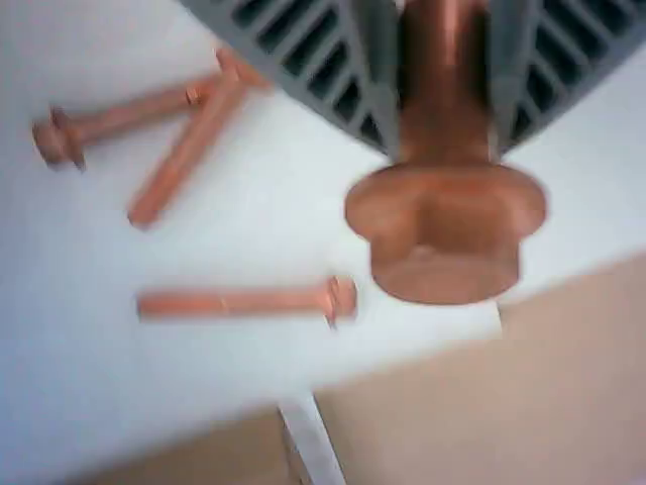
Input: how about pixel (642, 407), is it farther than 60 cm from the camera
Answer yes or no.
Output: No
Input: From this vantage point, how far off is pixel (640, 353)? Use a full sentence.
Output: The camera is separated from pixel (640, 353) by 26.0 cm.
